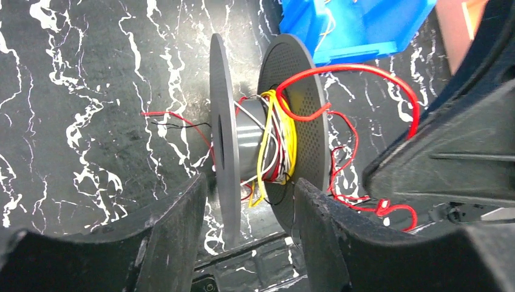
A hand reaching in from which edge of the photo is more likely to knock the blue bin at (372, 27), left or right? right
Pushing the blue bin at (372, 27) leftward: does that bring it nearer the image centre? yes
